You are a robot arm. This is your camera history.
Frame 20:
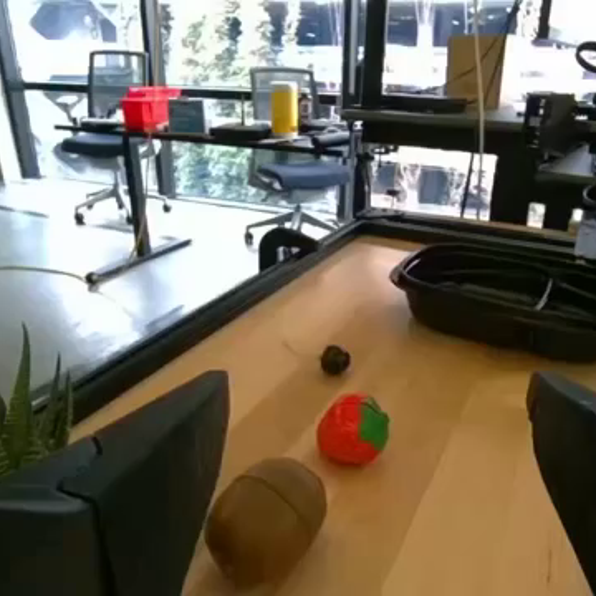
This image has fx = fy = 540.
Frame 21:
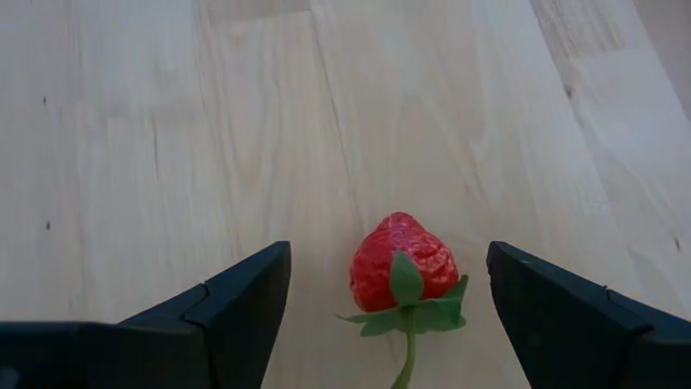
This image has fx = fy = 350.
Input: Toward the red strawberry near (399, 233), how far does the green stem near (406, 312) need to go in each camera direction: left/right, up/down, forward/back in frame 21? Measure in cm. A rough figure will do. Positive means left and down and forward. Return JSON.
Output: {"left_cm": 0, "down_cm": -2, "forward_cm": 1}
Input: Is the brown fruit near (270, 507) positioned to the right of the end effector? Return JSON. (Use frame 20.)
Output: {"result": false}
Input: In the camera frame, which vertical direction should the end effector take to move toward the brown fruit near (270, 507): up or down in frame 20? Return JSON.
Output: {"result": "down"}
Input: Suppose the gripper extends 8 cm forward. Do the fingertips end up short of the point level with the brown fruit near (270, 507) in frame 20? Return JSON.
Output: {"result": true}
